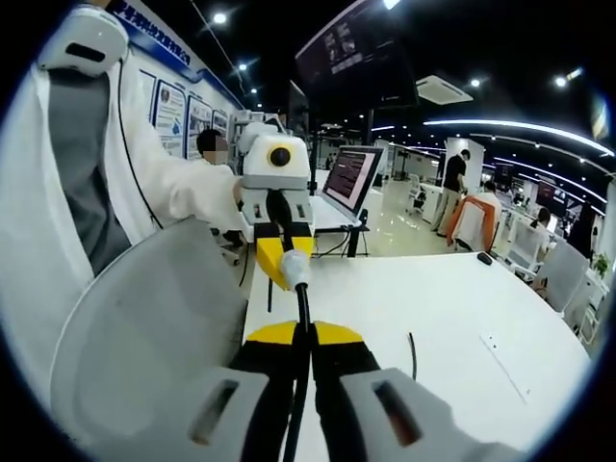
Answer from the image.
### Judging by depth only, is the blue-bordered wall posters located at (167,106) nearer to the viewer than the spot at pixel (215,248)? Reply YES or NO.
NO.

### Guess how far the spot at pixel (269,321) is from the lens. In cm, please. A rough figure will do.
42 cm.

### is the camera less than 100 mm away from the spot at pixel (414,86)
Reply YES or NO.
NO.

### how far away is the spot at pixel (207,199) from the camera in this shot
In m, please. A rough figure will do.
0.29 m.

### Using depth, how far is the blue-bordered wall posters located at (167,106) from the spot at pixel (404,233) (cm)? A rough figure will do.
369 cm.

